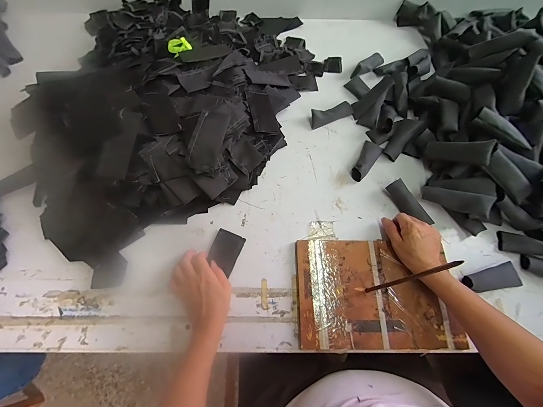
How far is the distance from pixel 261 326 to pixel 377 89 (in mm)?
557

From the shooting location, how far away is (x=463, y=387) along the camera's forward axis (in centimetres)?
81.8

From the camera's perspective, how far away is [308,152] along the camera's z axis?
55.7cm

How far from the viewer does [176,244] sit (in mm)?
470

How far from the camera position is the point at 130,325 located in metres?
0.421

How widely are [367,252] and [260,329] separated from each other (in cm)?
23.4

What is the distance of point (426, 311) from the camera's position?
418 mm

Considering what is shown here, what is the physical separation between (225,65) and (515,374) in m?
0.708

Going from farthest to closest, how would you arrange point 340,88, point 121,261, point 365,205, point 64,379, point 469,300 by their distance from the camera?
point 64,379 → point 340,88 → point 365,205 → point 121,261 → point 469,300

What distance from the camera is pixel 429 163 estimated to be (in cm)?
52.6

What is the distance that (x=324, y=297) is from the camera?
16.72 inches

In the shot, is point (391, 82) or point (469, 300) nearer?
point (469, 300)

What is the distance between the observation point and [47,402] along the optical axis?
0.996m

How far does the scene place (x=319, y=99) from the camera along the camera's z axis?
61.7cm

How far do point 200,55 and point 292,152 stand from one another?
31.0 centimetres

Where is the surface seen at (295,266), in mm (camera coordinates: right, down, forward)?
(44, 116, 453)

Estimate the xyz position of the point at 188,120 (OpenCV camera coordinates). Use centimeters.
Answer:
(-15.1, -15.0, 44.9)

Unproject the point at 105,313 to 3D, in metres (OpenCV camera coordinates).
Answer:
(-0.286, 0.190, 0.425)

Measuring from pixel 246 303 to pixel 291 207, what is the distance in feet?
0.659

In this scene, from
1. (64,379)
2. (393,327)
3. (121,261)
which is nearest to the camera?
(393,327)

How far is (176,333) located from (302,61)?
0.681 metres

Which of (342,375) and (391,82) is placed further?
(391,82)

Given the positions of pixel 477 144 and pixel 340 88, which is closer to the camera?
pixel 477 144
